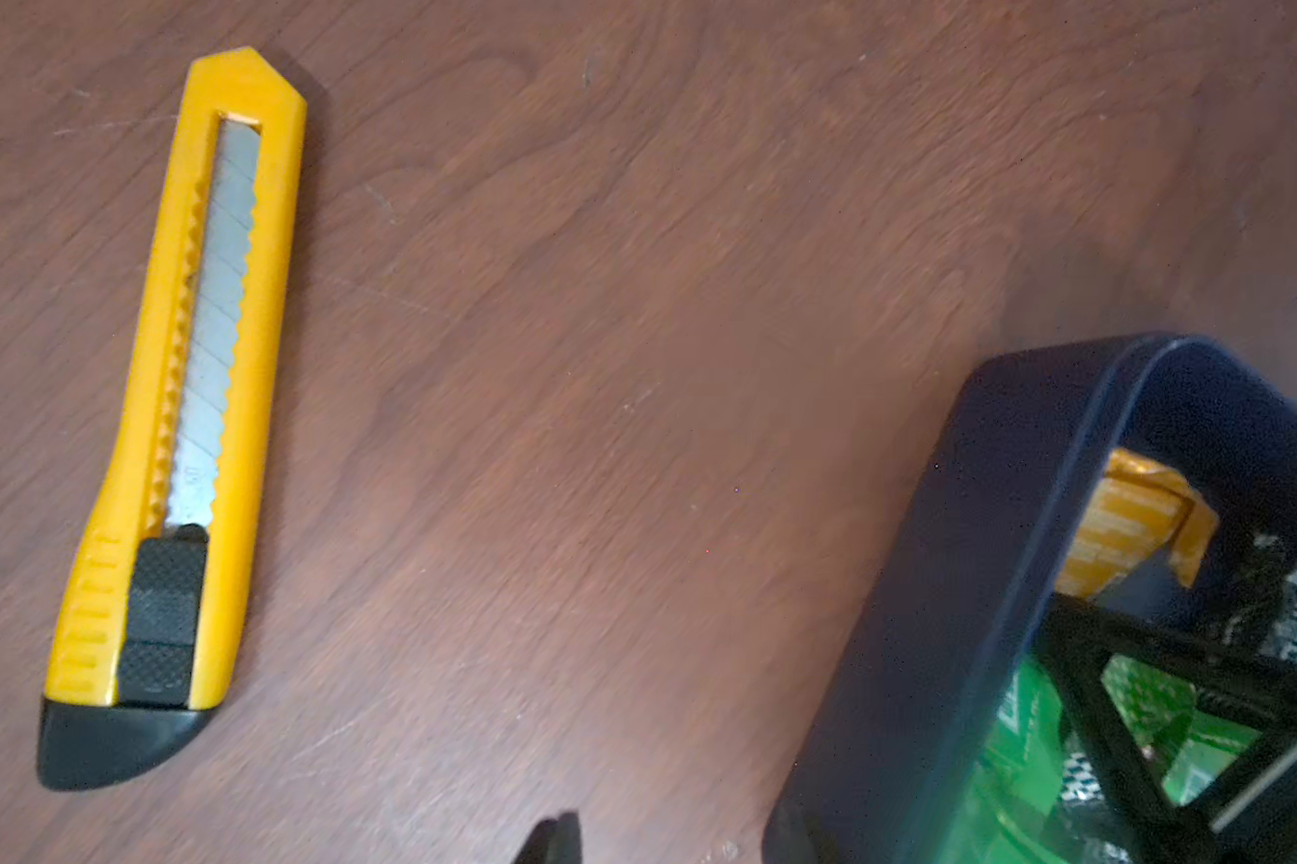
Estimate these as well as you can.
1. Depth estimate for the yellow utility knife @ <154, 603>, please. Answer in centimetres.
14.2 cm.
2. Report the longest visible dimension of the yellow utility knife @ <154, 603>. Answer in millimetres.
154 mm.
